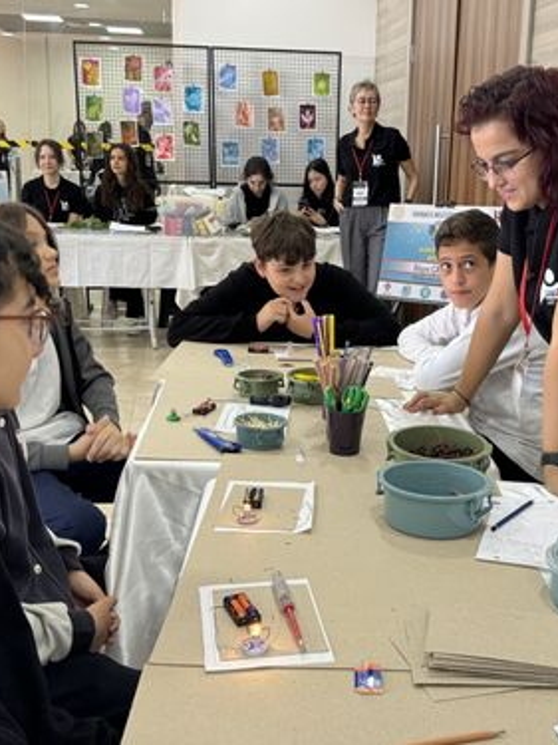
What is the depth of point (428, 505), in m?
1.432
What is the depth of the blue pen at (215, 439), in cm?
185.5
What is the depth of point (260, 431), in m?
1.828
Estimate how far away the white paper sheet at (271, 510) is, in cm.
156.1
